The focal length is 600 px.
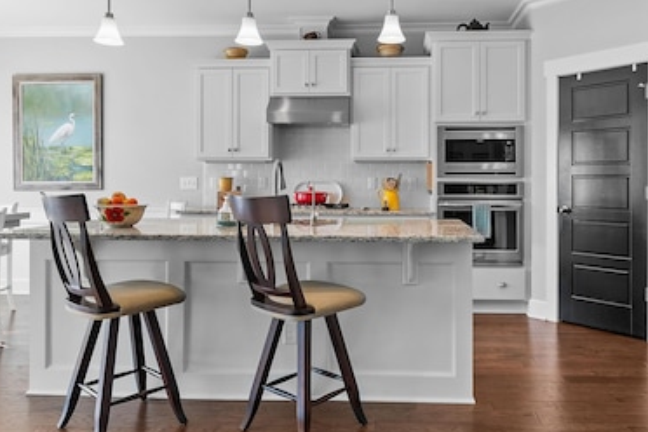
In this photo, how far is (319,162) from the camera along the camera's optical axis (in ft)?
19.6

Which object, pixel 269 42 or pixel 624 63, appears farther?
pixel 269 42

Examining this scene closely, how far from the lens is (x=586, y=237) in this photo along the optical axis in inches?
181

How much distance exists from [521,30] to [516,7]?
22cm

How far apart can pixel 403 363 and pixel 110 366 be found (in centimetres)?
135

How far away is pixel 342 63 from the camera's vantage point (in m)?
5.50

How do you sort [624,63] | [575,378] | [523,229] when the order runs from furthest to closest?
1. [523,229]
2. [624,63]
3. [575,378]

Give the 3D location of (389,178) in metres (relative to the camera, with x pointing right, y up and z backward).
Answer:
(0.65, 0.37, -5.81)

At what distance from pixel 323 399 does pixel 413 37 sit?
4.23m

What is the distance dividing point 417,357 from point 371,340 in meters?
0.24

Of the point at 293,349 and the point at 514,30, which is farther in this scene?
the point at 514,30

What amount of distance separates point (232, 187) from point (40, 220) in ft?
7.03

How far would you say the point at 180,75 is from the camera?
6.19 meters

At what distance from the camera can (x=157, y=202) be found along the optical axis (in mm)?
6220

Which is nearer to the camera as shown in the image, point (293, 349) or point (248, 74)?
point (293, 349)

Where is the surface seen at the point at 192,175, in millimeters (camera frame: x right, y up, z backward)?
(-1301, 415, -6179)

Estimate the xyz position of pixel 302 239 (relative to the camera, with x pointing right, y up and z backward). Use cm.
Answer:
(-9, -10, -271)

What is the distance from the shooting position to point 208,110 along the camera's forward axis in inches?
229

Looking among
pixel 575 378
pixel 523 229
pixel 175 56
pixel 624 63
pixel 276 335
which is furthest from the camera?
pixel 175 56

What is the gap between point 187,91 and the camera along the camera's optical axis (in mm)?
6187

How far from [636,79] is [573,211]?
1.12 meters

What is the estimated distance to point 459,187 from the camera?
5.21 metres

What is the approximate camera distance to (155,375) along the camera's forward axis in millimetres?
2883
